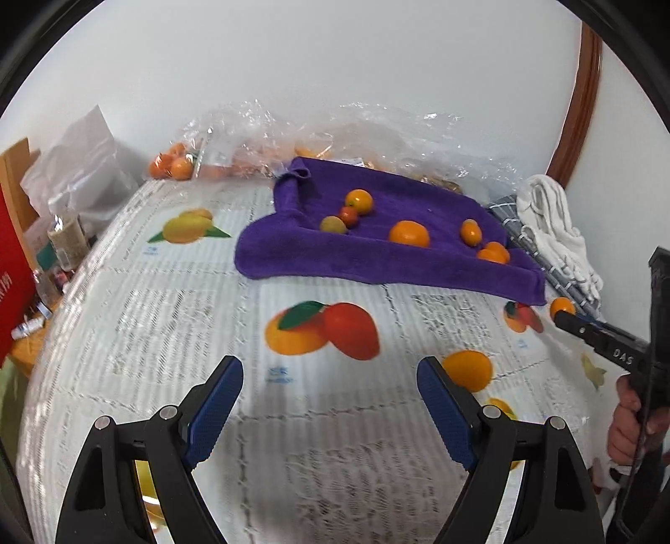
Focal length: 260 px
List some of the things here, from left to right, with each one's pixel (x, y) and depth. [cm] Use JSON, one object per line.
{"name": "clear plastic bag", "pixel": [245, 139], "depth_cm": 30.3}
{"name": "purple towel", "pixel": [289, 241], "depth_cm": 19.9}
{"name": "checkered cloth", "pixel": [504, 209], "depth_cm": 41.5}

